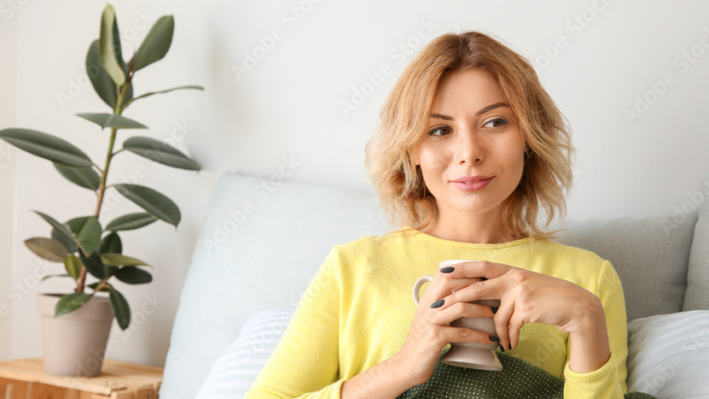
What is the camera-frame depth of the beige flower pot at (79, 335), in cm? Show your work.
Edge pixels: (64, 294), (64, 376)
True span parallel to the image plane ≈ 22.0 cm
Apparent span = 376 - 294 = 82 px
Focal length ≈ 660 px
Depth = focal length × true span / apparent span = 660 × 22.0 / 82 = 177.1 cm
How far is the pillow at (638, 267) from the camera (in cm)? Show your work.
Edge pixels: (562, 241), (692, 241)
True span parallel to the image plane ≈ 25.8 cm
Apparent span = 692 - 562 = 130 px
Depth = focal length × true span / apparent span = 660 × 25.8 / 130 = 131.0 cm
